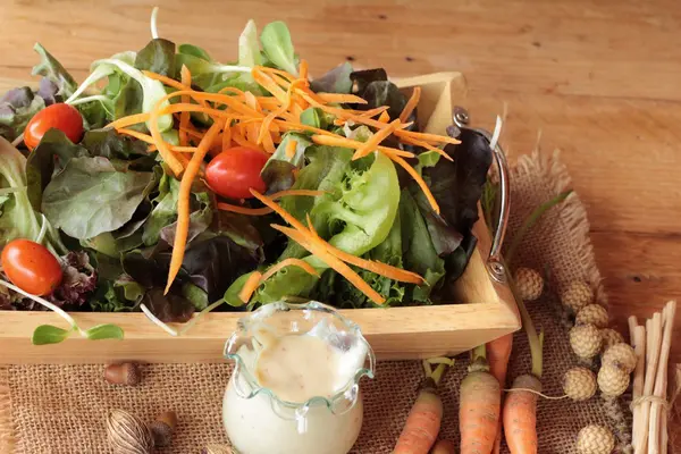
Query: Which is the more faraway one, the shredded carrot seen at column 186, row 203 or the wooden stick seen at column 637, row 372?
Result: wooden stick
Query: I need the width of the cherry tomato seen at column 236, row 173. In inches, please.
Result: 0.8
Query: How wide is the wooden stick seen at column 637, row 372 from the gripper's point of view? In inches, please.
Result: 0.2
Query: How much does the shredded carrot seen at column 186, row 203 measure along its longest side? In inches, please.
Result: 2.8
